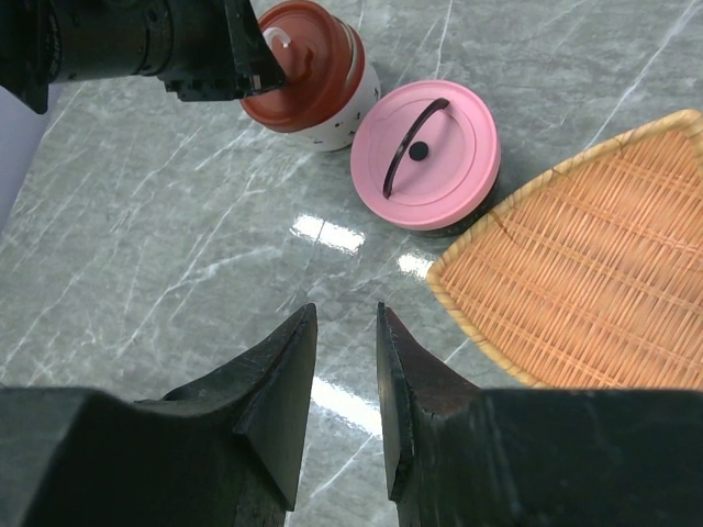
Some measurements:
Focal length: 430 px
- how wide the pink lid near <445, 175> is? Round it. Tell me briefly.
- Around 12 centimeters, I'd say.
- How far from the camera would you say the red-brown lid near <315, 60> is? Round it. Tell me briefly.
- Somewhere near 37 centimeters.
